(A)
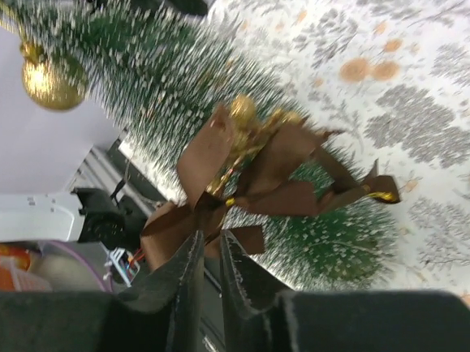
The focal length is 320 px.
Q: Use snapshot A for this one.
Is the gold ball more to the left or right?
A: Left.
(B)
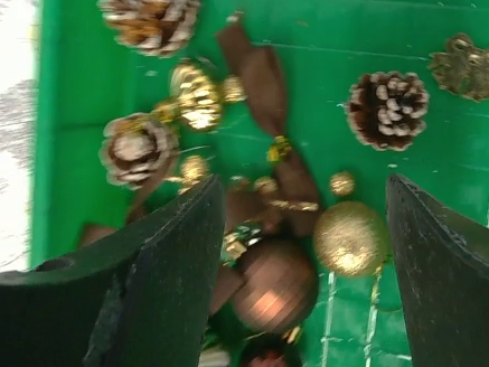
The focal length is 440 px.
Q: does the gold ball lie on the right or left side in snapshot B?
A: Right.
